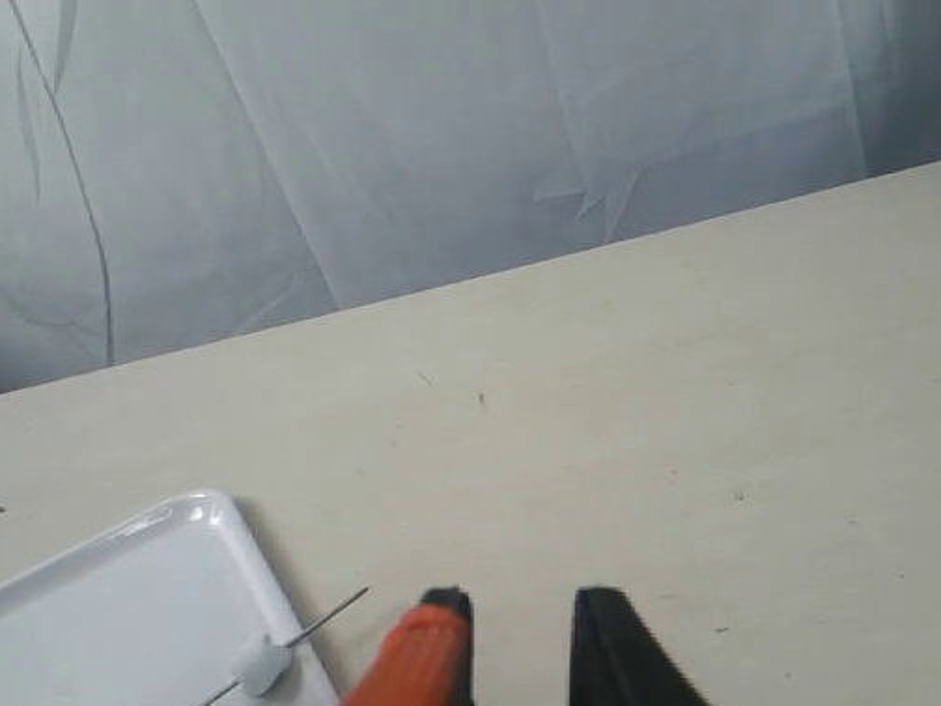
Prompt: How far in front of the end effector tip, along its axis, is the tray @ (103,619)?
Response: About 28.9 cm.

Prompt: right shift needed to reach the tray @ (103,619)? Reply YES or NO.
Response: NO.

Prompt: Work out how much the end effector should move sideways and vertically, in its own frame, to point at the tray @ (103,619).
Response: Left: 20.3 cm and down: 18.3 cm.

